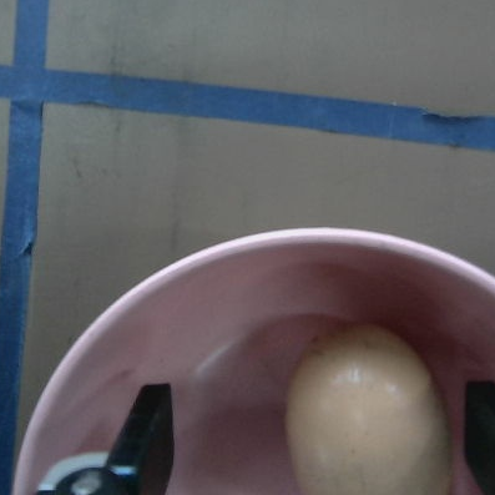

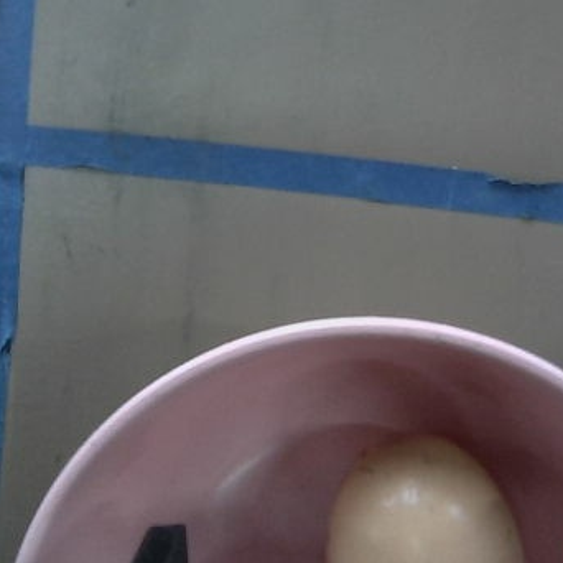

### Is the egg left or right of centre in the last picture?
Right.

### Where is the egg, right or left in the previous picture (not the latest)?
Right.

